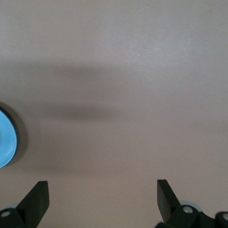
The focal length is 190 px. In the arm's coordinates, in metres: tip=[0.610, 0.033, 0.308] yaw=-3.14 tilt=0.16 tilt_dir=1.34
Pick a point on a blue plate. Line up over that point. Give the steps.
Blue plate: at (2, 142)
Where the gripper would land: (114, 105)
Offset right in the image ≈ -0.303 m
Offset up in the image ≈ -0.099 m
Image right, in the arm's axes = (cos(yaw), sin(yaw)) = (cos(-3.14), sin(-3.14)) = (-1.000, -0.002)
Image up, in the arm's axes = (-sin(yaw), cos(yaw)) = (0.002, -1.000)
Move = offset right × image right + offset up × image up = -0.303 × (-1.000, -0.002) + (-0.099) × (0.002, -1.000) = (0.303, 0.100) m
Target = tip + move = (0.610, 0.033) + (0.303, 0.100) = (0.913, 0.133) m
Length of the move = √(0.303² + 0.100²) = 0.319 m
Lined up to begin with (within 0.02 m)? 0.319 ≥ 0.02, so no
